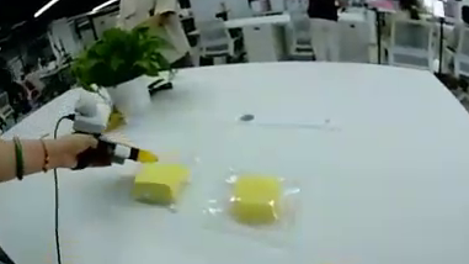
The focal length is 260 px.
Depth reading at the silicone block near (159, 181)?
About 18.2 in from the camera.
Give me the depth of the potted plant near (123, 57).
Close to 30.8 in.
Judging by the image, how wide do you think the silicone block near (159, 181) is?
Approximately 3.7 in.
